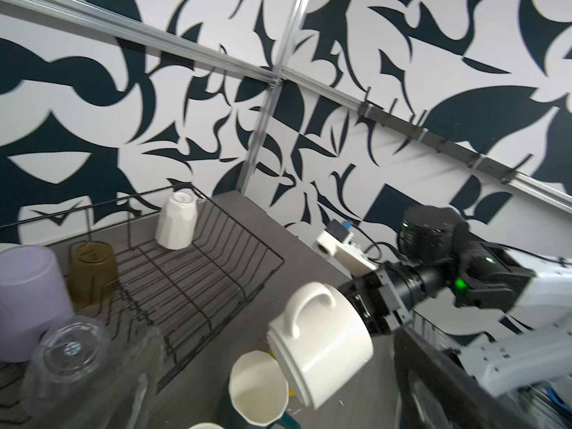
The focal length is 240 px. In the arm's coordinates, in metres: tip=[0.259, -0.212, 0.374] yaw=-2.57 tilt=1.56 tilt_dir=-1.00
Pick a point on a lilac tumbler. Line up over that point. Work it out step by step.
Lilac tumbler: pixel (26, 302)
Spot straight below the gripper: below the picture
Offset right in the picture: about -0.232 m
Offset up in the picture: about 0.148 m
Picture right, in the arm's axes = (cos(yaw), sin(yaw)) = (cos(-2.57), sin(-2.57)) = (-0.841, -0.541)
Picture up, in the arm's axes = (-sin(yaw), cos(yaw)) = (0.541, -0.841)
Move = offset right * picture right + offset up * picture up = -0.232 * (-0.841, -0.541) + 0.148 * (0.541, -0.841) = (0.275, 0.001) m
Target = tip + move = (0.259, -0.212) + (0.275, 0.001) = (0.534, -0.211) m
Distance to move = sqrt(0.275^2 + 0.001^2) = 0.275 m
Lined up already (within 0.02 m)? 0.275 >= 0.02, so no
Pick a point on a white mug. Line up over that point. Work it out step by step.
White mug: pixel (317, 337)
Spot straight below the gripper: below the picture
Offset right in the picture: about 0.077 m
Offset up in the picture: about 0.085 m
Picture right, in the arm's axes = (cos(yaw), sin(yaw)) = (cos(-2.57), sin(-2.57)) = (-0.841, -0.541)
Picture up, in the arm's axes = (-sin(yaw), cos(yaw)) = (0.541, -0.841)
Move = offset right * picture right + offset up * picture up = 0.077 * (-0.841, -0.541) + 0.085 * (0.541, -0.841) = (-0.019, -0.113) m
Target = tip + move = (0.259, -0.212) + (-0.019, -0.113) = (0.240, -0.325) m
Distance to move = sqrt((-0.019)^2 + (-0.113)^2) = 0.115 m
Lined up already (within 0.02 m)? 0.115 >= 0.02, so no
